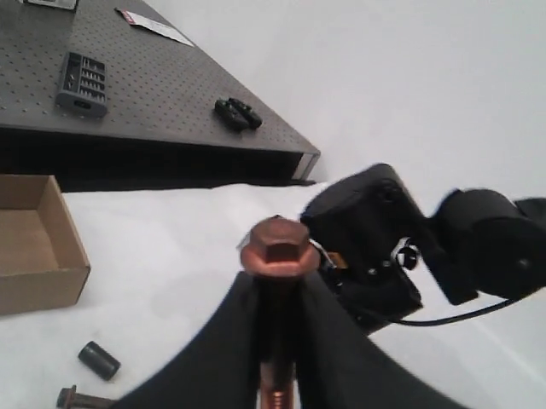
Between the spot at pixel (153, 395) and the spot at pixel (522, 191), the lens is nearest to the spot at pixel (153, 395).
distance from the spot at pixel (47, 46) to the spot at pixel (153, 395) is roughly 84.0 centimeters
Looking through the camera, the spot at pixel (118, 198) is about 59.3 centimeters away.
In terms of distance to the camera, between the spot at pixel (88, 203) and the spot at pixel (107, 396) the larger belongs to the spot at pixel (88, 203).
